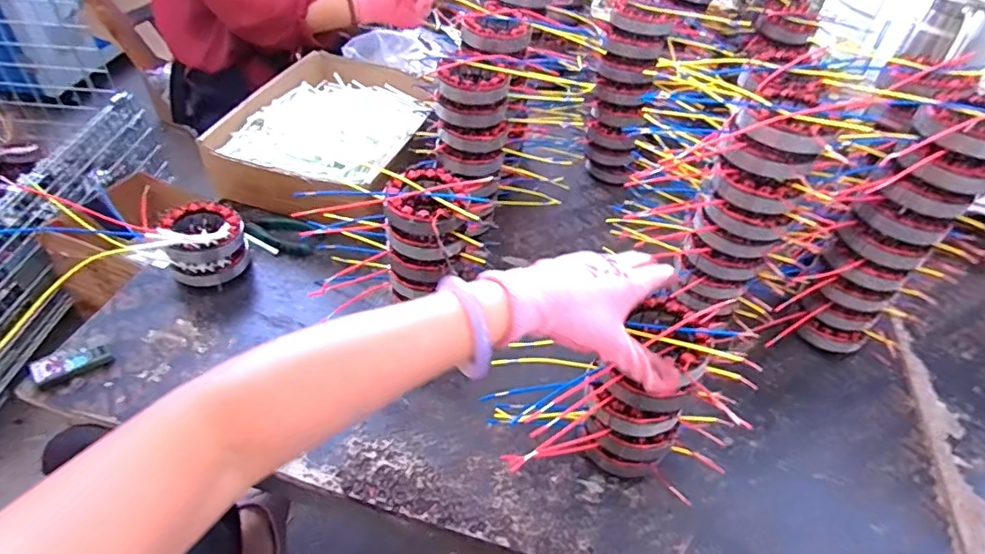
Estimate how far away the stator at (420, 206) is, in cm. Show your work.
Edge pixels: (388, 221), (468, 221)
Physical size: about 8.3 cm
Size in the image = 468 - 388 = 80 px
Focal length: about 560 px
Distance = focal length * physical size / size in the image = 560 * 8.3 / 80 = 58.1 cm
